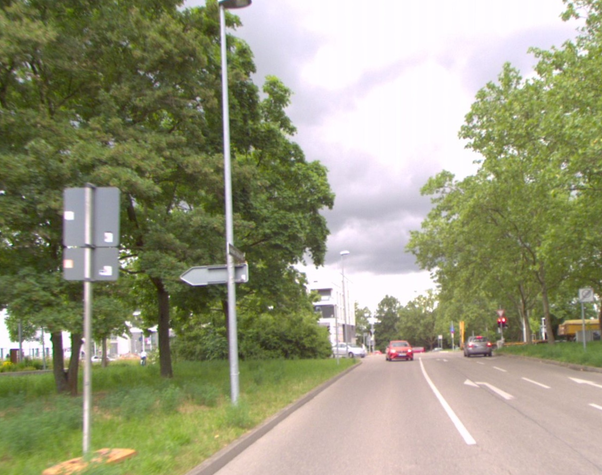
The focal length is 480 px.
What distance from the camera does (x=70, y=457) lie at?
19.3 feet

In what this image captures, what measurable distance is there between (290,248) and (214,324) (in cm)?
2887

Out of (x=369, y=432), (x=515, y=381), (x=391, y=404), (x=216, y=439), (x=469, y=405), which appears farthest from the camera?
(x=515, y=381)

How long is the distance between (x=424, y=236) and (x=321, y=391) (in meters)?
25.0

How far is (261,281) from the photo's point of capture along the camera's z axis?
1597 centimetres

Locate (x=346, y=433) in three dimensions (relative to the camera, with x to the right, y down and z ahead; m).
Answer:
(0.74, 3.20, 7.57)

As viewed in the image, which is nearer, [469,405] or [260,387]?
[469,405]

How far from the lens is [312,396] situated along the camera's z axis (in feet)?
38.3

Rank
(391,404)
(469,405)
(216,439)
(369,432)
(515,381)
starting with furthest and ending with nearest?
(515,381), (391,404), (469,405), (369,432), (216,439)

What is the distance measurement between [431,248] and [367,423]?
93.5 ft

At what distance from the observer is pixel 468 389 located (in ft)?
40.1

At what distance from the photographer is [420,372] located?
1844 cm

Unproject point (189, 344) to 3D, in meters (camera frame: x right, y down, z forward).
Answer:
(-7.49, 7.46, 34.64)

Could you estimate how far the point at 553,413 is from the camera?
319 inches

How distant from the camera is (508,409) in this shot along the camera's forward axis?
28.7 ft

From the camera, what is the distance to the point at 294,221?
623 inches

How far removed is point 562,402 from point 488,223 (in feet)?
62.7

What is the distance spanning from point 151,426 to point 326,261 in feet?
38.5

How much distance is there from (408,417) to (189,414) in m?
4.42

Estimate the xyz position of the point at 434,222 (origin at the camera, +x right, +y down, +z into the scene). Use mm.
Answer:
(9986, -1214, 35504)

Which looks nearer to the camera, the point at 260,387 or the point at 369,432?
the point at 369,432

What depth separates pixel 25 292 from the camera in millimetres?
9467

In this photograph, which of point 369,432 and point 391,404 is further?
point 391,404
